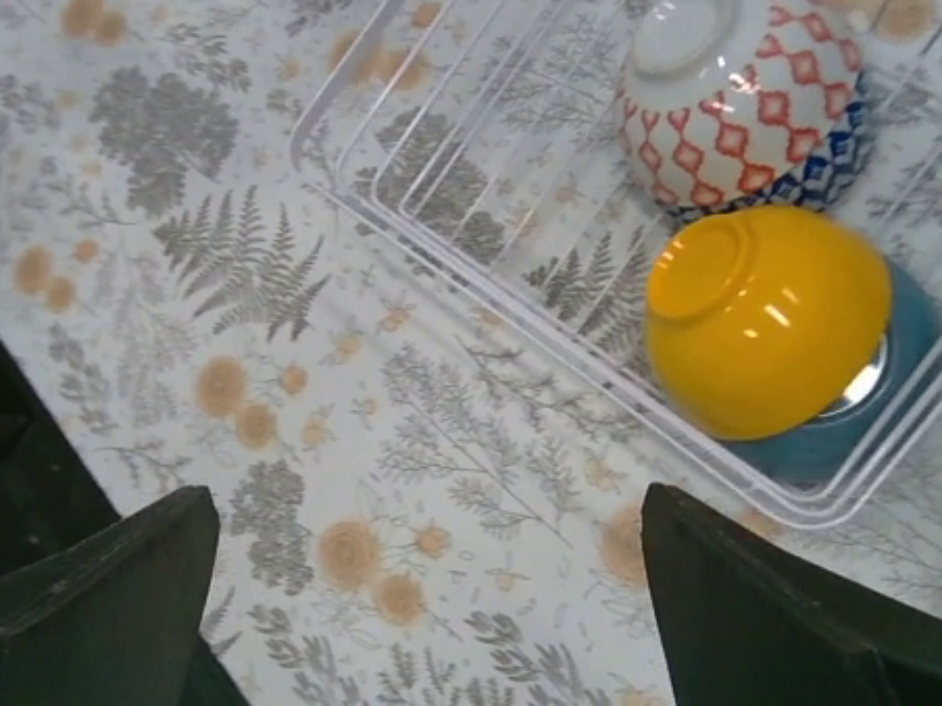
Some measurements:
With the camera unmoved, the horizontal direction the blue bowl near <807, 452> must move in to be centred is left.
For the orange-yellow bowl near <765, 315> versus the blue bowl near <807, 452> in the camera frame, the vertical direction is up.
